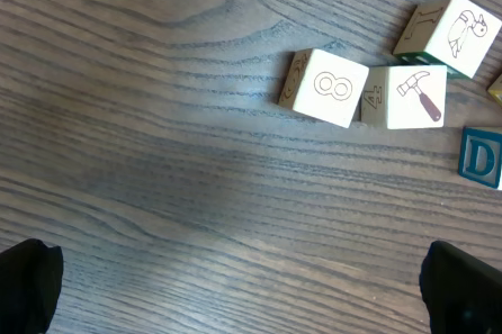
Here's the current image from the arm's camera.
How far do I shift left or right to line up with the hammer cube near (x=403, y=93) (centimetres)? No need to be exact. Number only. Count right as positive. +8
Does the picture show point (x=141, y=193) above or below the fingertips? Above
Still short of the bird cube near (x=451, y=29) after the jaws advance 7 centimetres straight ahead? Yep
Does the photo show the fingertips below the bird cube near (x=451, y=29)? Yep
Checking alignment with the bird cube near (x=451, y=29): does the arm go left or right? right
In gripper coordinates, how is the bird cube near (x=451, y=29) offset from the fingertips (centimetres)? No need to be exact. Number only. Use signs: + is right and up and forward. (+11, +4, +10)
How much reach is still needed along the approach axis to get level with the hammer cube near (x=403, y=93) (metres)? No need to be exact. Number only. 0.09
